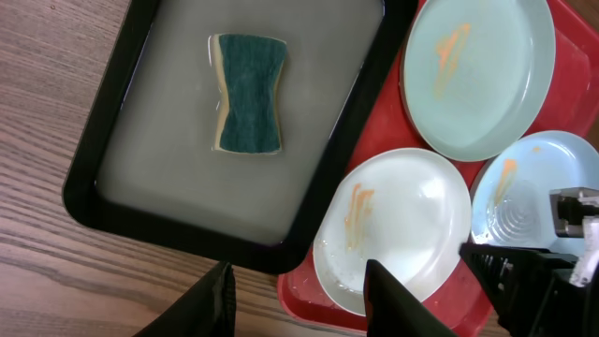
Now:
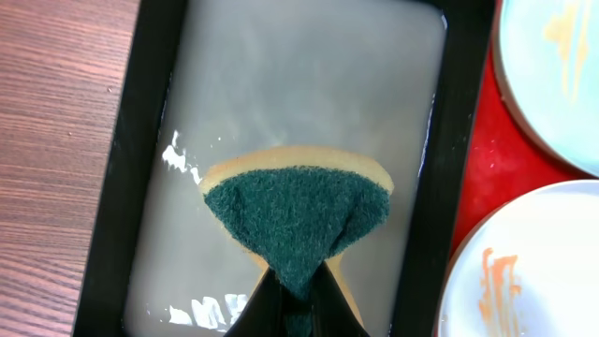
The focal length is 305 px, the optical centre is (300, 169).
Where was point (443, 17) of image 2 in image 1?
[383, 6]
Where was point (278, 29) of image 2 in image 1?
out of view
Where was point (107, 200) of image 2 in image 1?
[106, 79]
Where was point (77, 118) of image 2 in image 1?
out of view
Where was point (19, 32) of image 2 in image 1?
out of view
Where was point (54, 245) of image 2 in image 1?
[28, 109]
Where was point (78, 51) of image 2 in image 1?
out of view
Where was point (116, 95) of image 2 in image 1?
out of view
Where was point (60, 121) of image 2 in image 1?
out of view
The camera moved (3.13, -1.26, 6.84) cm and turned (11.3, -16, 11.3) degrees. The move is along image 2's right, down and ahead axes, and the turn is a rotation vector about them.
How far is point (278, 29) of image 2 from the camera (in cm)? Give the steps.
In image 1: out of view, so can't triangulate
Depth: about 19.9 cm
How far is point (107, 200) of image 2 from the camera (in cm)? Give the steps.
In image 1: (106, 79)
Lens distortion: small
Corrected for the turn = (106, 79) rotated by (-11.3, 16, -11.3) degrees = (207, 174)
Shift in x = 207 - 107 = 100 px
Pixels from centre = 207 - 300 = -93 px
Depth = (focal length * move right - pixels from centre * move ahead) / shift = (305 * 3.13 - (-93) * 6.84) / 100 = (954.65 - (-636.12)) / 100 = 1590.77 / 100 = 15.9 cm
